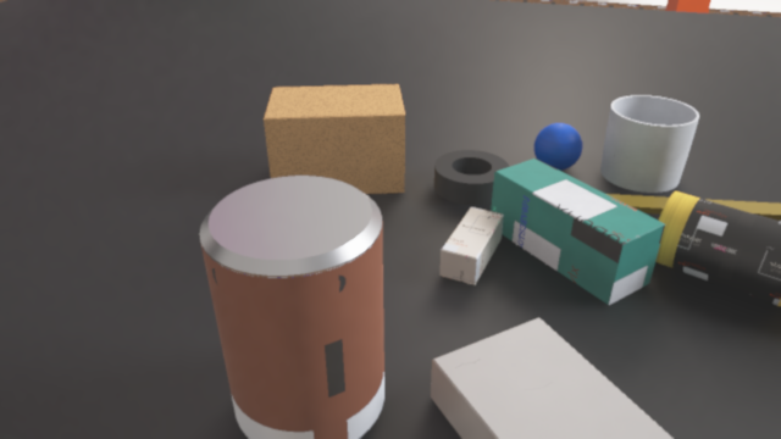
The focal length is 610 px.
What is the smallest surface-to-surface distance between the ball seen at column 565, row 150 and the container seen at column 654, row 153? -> 1.7 cm.
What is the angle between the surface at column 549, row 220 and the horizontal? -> 90 degrees.
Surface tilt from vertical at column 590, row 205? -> 90 degrees.
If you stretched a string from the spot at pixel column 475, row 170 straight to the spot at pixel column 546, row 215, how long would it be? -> 12.4 cm.
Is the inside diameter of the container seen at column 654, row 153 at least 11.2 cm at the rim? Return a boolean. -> False
